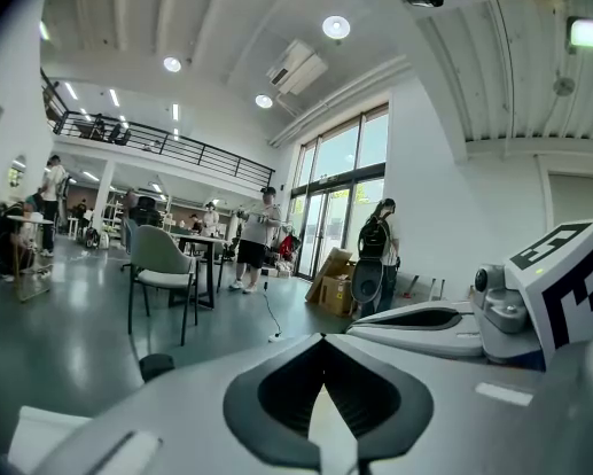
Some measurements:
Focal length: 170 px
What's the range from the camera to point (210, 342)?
1.15 meters
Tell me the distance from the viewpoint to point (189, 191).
5.75 meters
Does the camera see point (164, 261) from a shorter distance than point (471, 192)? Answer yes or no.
yes
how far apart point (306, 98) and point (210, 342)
6.30 meters
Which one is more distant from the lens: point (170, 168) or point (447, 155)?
point (170, 168)
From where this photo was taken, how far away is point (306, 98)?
4.66 meters
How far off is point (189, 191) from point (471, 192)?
7.43 meters
